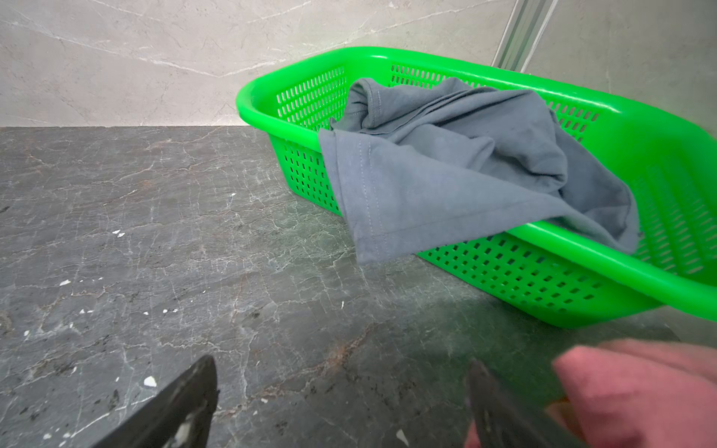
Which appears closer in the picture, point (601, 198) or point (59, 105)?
point (601, 198)

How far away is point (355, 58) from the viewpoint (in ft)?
1.118

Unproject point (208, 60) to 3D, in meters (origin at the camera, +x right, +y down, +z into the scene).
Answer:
(-0.189, -0.215, 0.353)

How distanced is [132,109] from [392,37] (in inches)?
15.66

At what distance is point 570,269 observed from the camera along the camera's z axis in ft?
0.476

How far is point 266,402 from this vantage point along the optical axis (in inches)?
6.15

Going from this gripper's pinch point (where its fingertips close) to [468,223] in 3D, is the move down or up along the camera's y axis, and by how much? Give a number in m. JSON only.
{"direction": "up", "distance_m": 0.051}

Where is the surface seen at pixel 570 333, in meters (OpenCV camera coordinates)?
(0.172, 0.078, 0.191)

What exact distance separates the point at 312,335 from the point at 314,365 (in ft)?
0.064

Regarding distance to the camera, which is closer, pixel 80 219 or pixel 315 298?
pixel 315 298

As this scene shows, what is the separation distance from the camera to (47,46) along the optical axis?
31.7cm

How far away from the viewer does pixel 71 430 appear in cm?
14.4

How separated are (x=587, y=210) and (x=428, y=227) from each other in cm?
15.7

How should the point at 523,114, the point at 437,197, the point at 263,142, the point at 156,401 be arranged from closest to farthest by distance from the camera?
1. the point at 156,401
2. the point at 437,197
3. the point at 523,114
4. the point at 263,142

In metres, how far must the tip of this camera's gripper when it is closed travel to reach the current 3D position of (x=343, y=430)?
0.084

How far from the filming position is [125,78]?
350 millimetres

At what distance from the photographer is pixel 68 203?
26.7 centimetres

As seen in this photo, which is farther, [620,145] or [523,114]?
[620,145]

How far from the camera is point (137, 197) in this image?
0.907 ft

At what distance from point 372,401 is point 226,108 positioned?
0.420m

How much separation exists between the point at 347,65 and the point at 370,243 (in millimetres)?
279

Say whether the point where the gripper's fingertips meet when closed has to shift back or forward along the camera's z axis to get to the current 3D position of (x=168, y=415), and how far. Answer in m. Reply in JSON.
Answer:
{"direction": "back", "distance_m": 0.026}

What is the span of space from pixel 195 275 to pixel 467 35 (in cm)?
46.4

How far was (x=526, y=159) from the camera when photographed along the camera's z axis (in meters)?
0.204

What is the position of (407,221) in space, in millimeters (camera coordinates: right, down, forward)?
(38, -1, 150)

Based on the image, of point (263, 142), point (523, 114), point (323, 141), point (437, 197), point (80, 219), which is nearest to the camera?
point (437, 197)

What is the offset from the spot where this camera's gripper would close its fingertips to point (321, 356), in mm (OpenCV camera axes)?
(-15, 36, 81)
